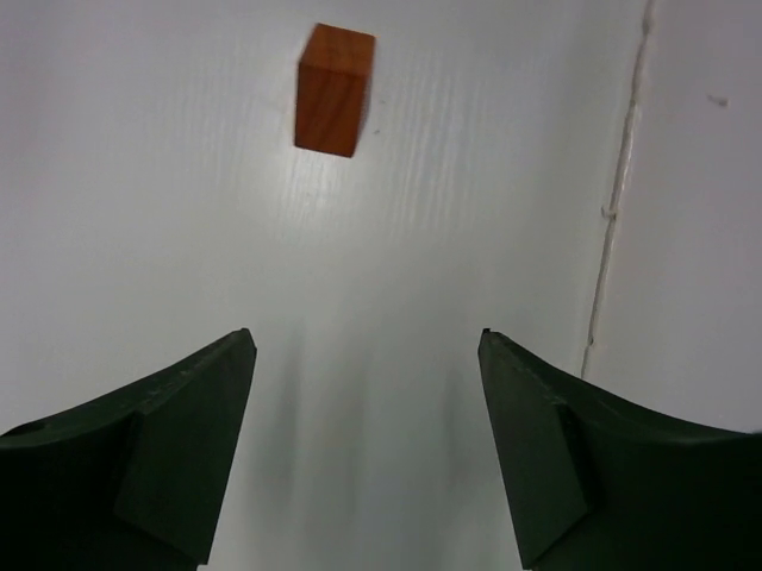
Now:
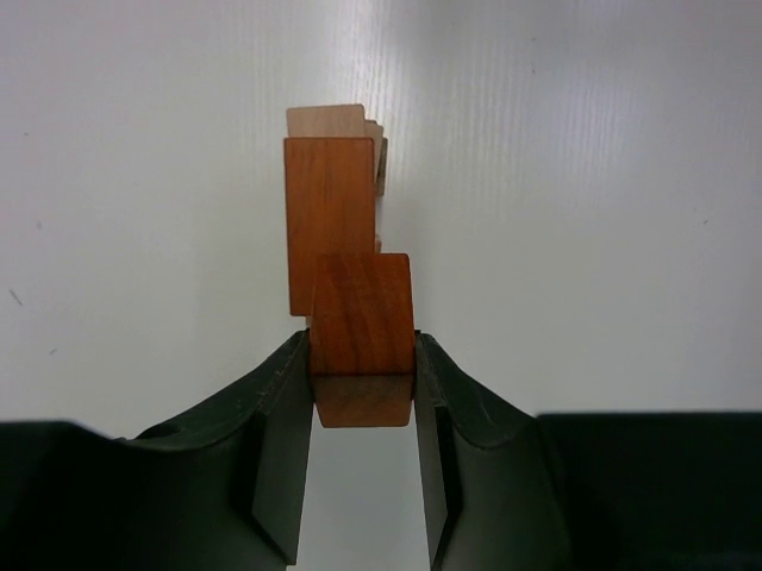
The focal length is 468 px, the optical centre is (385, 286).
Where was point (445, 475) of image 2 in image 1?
on the gripper
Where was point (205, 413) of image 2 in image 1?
on the gripper
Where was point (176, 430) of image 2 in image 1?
on the gripper
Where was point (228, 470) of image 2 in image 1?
on the gripper
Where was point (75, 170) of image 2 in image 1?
out of view
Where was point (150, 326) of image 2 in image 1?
out of view
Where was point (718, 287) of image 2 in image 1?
[396, 225]
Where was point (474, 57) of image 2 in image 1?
out of view
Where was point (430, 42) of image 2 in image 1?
out of view
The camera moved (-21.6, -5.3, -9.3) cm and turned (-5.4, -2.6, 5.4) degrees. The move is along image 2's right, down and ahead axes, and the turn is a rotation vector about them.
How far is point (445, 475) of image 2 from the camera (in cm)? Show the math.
Same point in image 1: it moves with the camera, so can't triangulate
Depth by eye ≈ 7.4 cm
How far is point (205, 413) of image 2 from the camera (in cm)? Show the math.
Same point in image 1: it moves with the camera, so can't triangulate
Depth by eye ≈ 8.4 cm
